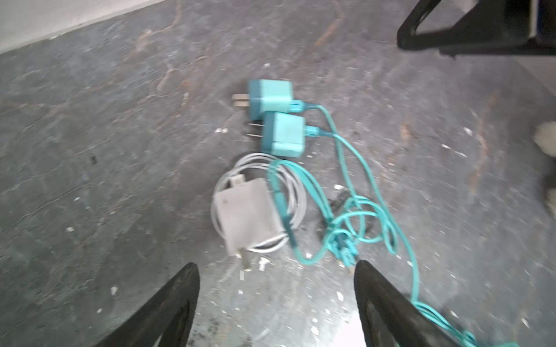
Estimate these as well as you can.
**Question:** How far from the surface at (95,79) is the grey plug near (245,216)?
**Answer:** 240 millimetres

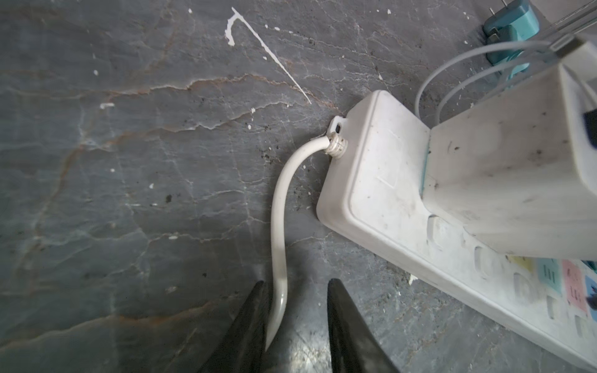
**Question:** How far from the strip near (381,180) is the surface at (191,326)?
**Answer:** 102 millimetres

